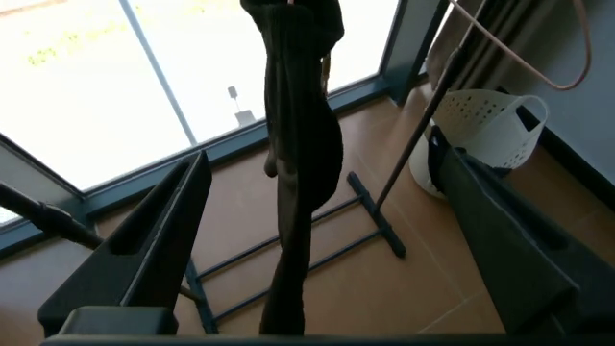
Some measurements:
closer to viewer the spot at (415, 198) vs the spot at (32, 99): spot at (32, 99)
closer to viewer the spot at (487, 51) vs the spot at (375, 299): spot at (375, 299)
closer to viewer the spot at (56, 269) vs the spot at (539, 200): spot at (56, 269)
depth reading for the spot at (254, 94) (meters): 1.39
true distance the spot at (375, 299) to the spot at (32, 99) (meters): 1.29
